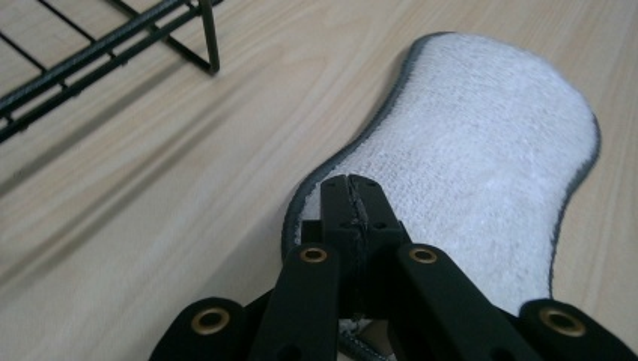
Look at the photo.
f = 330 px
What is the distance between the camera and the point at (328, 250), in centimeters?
7.2 centimeters
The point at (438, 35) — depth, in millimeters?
182 millimeters
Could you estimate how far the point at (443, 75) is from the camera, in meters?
0.164 meters
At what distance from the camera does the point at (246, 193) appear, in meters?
0.130 meters
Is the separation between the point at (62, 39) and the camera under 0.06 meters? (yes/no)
no
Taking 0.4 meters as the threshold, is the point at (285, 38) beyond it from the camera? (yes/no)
no
